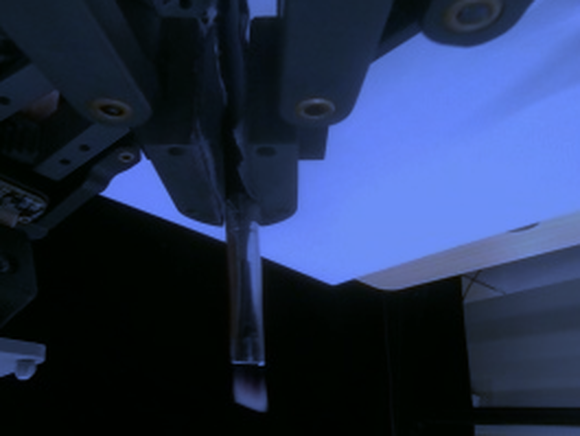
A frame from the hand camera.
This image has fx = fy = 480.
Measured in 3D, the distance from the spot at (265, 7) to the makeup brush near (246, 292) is 8.5 inches.
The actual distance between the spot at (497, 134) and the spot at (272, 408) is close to 38.0 inches.
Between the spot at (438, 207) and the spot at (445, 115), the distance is 4.9 inches.
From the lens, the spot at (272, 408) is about 44.5 inches away.
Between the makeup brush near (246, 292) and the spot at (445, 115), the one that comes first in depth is the makeup brush near (246, 292).
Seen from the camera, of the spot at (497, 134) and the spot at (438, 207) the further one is the spot at (438, 207).
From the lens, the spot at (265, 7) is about 10.4 inches away.
